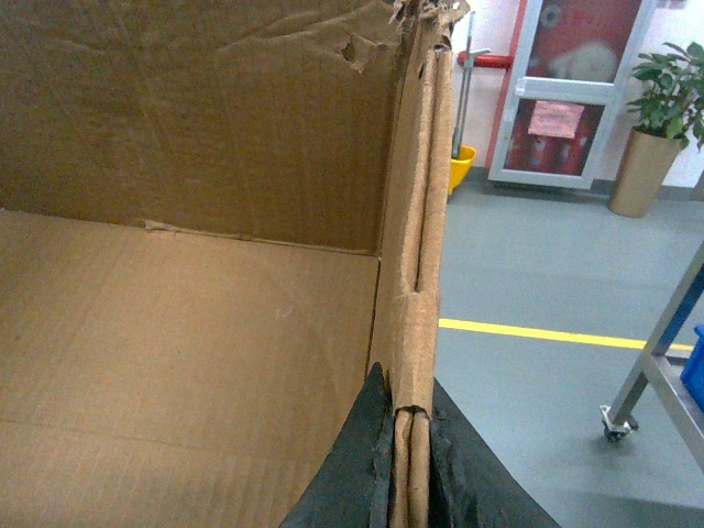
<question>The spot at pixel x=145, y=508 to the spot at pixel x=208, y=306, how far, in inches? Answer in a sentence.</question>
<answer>The vector from the spot at pixel x=145, y=508 to the spot at pixel x=208, y=306 has a length of 5 inches.</answer>
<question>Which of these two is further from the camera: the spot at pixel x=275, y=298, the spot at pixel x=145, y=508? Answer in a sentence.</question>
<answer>Comparing the spot at pixel x=145, y=508 and the spot at pixel x=275, y=298, the more distant object is the spot at pixel x=275, y=298.</answer>
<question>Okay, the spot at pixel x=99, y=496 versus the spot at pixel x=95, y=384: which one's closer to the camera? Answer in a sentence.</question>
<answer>Depth-wise, of the spot at pixel x=99, y=496 and the spot at pixel x=95, y=384, the nearer is the spot at pixel x=99, y=496.</answer>
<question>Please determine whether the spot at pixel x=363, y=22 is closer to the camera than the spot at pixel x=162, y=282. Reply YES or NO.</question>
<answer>YES</answer>
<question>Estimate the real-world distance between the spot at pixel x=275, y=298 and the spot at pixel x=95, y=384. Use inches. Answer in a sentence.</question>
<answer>In the real scene, the spot at pixel x=275, y=298 and the spot at pixel x=95, y=384 are separated by 5 inches, point to point.</answer>
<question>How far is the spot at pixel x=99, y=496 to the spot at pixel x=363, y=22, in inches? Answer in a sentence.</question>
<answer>The spot at pixel x=363, y=22 lies at a distance from the spot at pixel x=99, y=496 of about 10 inches.</answer>
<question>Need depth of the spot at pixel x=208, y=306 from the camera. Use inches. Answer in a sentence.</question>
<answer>Looking through the camera, the spot at pixel x=208, y=306 is about 12 inches away.</answer>
